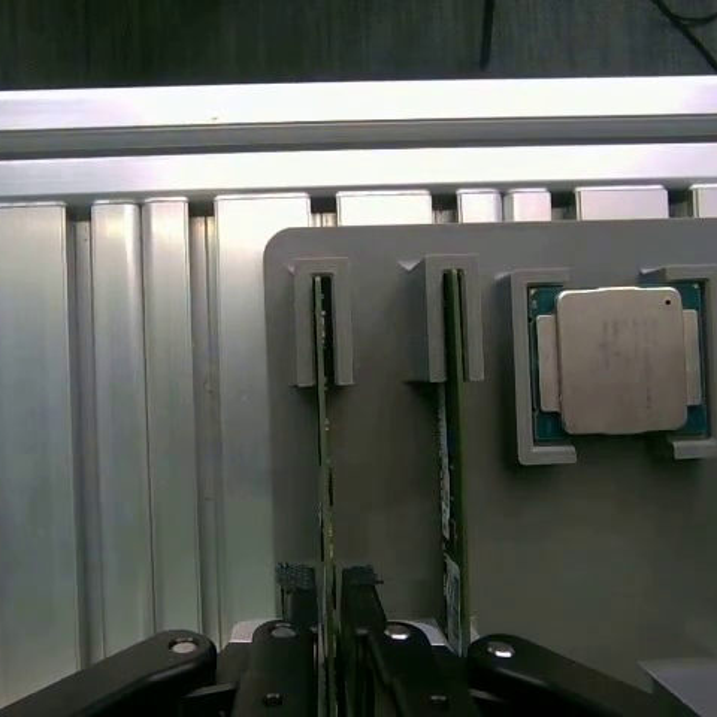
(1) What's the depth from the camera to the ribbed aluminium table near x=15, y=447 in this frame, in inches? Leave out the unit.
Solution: 7.4
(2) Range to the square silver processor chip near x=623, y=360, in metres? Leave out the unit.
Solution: 0.171
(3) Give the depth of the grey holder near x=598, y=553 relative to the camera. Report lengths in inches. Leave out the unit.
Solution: 7.2
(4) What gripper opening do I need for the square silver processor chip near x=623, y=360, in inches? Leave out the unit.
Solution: 1.5
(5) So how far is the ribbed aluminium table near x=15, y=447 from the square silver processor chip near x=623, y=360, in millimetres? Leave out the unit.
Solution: 188
